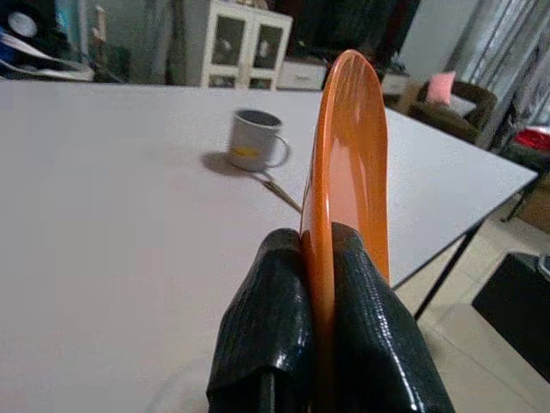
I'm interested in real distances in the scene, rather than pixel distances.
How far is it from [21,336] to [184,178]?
0.28 m

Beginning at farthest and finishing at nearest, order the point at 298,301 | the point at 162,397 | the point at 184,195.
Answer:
the point at 184,195 → the point at 162,397 → the point at 298,301

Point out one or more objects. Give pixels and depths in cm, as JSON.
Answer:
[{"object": "grey metal mug", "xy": [253, 140], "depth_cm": 53.5}]

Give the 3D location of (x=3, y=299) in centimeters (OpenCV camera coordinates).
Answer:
(-21.3, 7.3, 27.2)

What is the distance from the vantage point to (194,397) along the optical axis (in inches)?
9.72

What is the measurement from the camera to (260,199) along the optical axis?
0.50 metres

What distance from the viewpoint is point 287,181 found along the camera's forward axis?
0.56m

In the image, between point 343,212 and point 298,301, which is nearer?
point 298,301

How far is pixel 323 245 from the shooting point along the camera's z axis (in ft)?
0.22

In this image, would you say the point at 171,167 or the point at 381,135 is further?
the point at 171,167

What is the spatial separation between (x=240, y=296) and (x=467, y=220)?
0.64 metres

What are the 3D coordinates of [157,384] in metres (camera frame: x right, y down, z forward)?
(-0.084, 0.127, 0.247)

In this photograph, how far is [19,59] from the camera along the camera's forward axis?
77.7 cm

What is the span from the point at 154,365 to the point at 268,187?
32.3 cm

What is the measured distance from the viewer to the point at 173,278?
33.1 cm

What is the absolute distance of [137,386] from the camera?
24.3 centimetres

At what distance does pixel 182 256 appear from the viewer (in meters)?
0.36

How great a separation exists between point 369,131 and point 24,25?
101.6 cm
